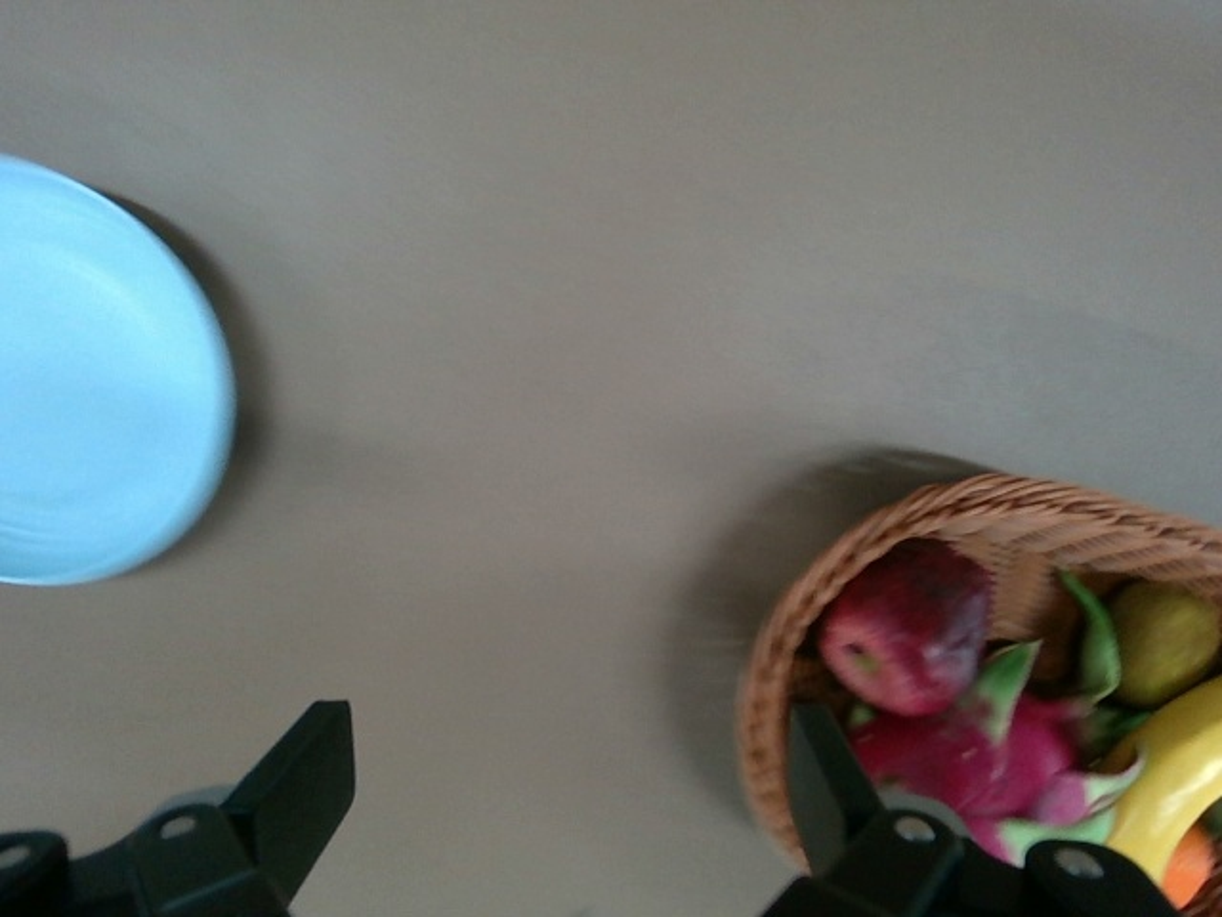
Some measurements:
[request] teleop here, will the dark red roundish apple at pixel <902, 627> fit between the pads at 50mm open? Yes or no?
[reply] no
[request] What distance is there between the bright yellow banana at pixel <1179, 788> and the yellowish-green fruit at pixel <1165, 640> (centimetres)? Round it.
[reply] approximately 7cm
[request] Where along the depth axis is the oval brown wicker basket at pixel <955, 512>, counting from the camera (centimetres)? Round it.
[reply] approximately 34cm
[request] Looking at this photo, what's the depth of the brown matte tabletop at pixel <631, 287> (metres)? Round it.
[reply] approximately 0.38m
